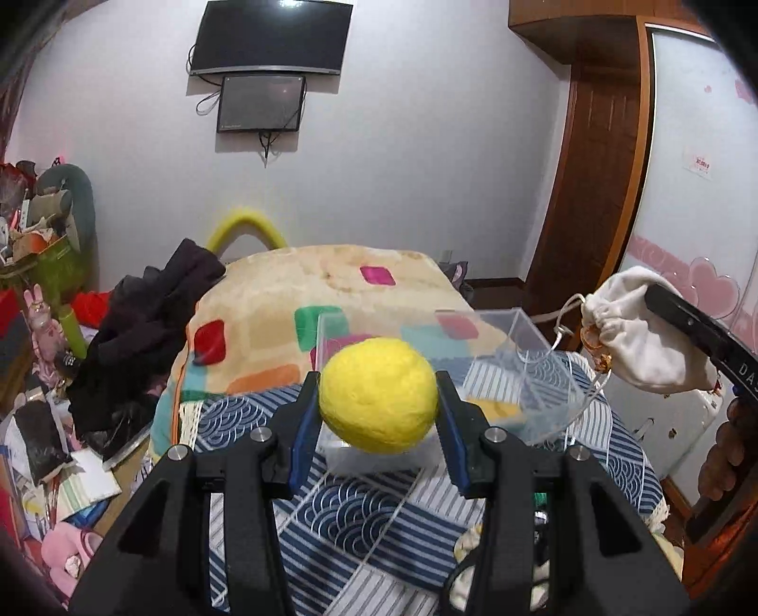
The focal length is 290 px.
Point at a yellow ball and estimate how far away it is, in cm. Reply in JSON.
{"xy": [377, 390], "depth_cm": 9.5}
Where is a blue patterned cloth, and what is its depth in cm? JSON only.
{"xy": [367, 544], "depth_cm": 18.4}
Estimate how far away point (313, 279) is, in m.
0.69
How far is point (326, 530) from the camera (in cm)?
19.0
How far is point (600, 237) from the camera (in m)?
1.53
